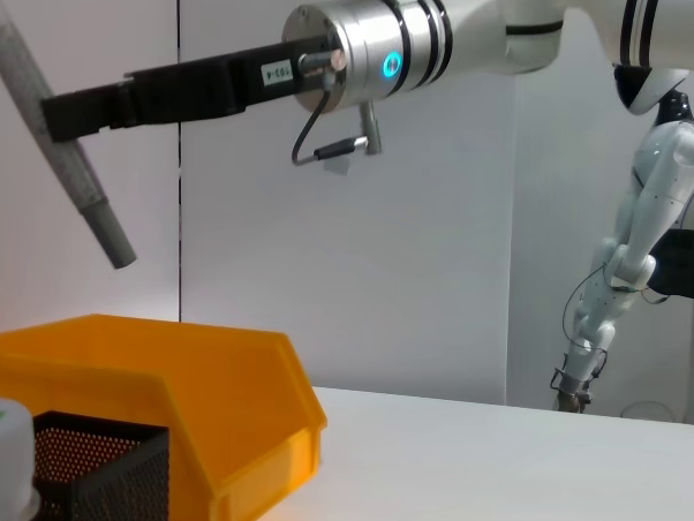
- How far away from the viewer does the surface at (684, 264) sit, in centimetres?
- It's about 185.2 centimetres away.
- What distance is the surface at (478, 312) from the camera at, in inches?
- 31.9 inches from the camera.
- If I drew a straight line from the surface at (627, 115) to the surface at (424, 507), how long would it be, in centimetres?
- About 239.2 centimetres apart.
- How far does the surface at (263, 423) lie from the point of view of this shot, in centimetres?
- 50.7 centimetres, roughly.
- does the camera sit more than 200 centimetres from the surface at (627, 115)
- yes
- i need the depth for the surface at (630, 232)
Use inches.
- Close to 73.8 inches.
